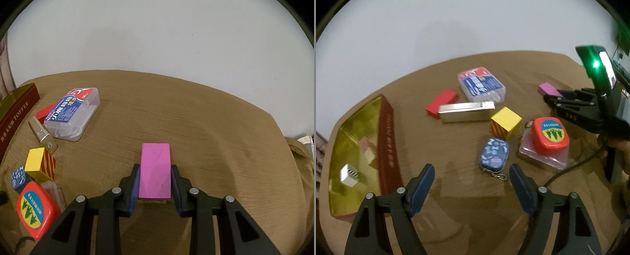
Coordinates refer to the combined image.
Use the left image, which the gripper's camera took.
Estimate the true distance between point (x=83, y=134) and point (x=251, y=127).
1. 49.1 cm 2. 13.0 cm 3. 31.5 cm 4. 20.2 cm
3
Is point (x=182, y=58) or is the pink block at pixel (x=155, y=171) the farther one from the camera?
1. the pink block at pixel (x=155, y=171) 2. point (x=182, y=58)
2
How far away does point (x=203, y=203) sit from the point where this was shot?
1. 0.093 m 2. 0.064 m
2
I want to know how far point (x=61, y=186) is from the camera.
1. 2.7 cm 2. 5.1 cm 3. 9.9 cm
3
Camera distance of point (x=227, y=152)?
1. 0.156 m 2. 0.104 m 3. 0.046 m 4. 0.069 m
1
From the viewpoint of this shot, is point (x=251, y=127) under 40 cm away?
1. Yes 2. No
1
